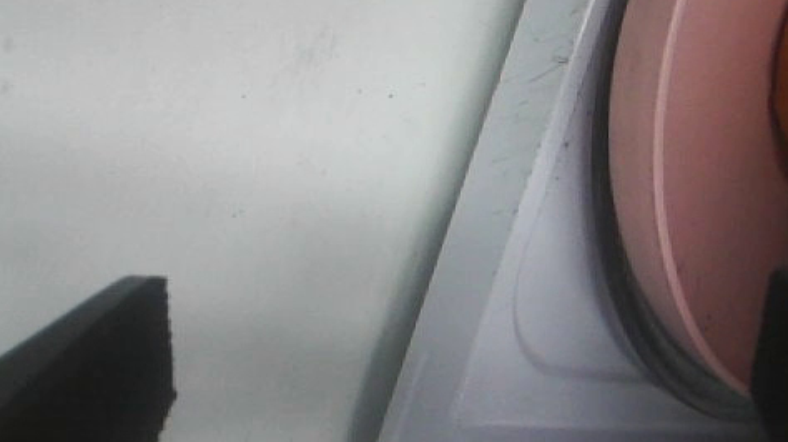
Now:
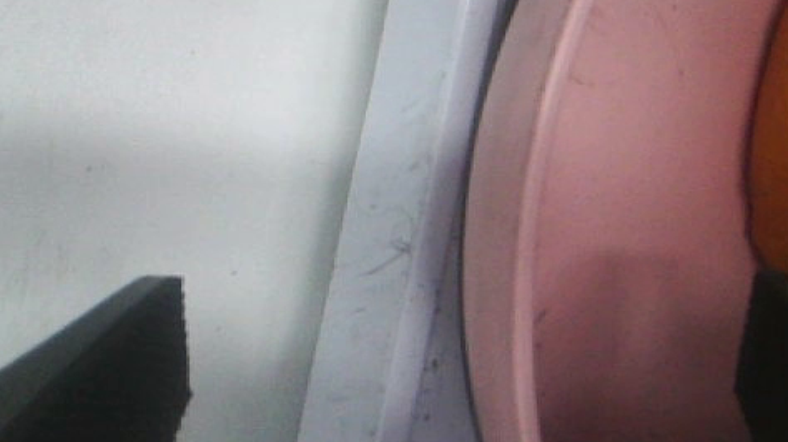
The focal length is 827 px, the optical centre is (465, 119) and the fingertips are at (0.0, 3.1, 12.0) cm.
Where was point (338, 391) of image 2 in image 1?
[499, 154]
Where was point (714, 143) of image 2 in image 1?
[757, 35]
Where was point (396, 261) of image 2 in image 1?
[556, 69]
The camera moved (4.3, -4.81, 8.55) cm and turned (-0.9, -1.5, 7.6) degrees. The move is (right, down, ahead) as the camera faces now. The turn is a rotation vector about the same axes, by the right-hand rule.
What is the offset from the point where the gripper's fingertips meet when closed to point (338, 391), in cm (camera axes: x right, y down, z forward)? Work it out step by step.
Same point in image 1: (499, 154)
Lens distortion: small
Without the rotation = (499, 154) rotated by (0.9, 1.5, -7.6) degrees = (524, 135)
Parallax in y = 135 - 391 = -256 px
Pixels from centre = 135 - 119 = 16 px
Depth = (focal length * move down - pixels from centre * move ahead) / parallax = (827 * (-4.81) - 16 * 8.55) / (-256) = (-3977.87 - 136.8) / (-256) = -4114.67 / (-256) = 16.1 cm
Right of the camera = (x - centre x) * depth / focal length = (338 - 465) * 16.1 / 827 = -2.5 cm
Down from the camera = (y - centre y) * depth / focal length = (391 - 119) * 16.1 / 827 = 5.3 cm
Offset = (right, down, depth) - fingertips = (-2.5, 5.3, 16.1) - (0.0, 3.1, 12.0) = (-2.5, 2.2, 4.1) cm
Would closing now pinch that exact spot? no
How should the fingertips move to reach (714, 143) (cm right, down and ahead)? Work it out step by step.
Same point in image 1: (757, 35)
Lens distortion: small
Without the rotation = (757, 35) rotated by (0.9, 1.5, -7.6) degrees = (767, -19)
Parallax in y = -19 - 143 = -162 px
Pixels from centre = -19 - 119 = -138 px
Depth = (focal length * move down - pixels from centre * move ahead) / parallax = (827 * (-4.81) - (-138) * 8.55) / (-162) = (-3977.87 - (-1179.9)) / (-162) = -2797.97 / (-162) = 17.3 cm
Right of the camera = (x - centre x) * depth / focal length = (714 - 465) * 17.3 / 827 = 5.2 cm
Down from the camera = (y - centre y) * depth / focal length = (143 - 119) * 17.3 / 827 = 0.5 cm
Offset = (right, down, depth) - fingertips = (5.2, 0.5, 17.3) - (0.0, 3.1, 12.0) = (5.2, -2.6, 5.3) cm
Would closing now pinch that exact spot? no
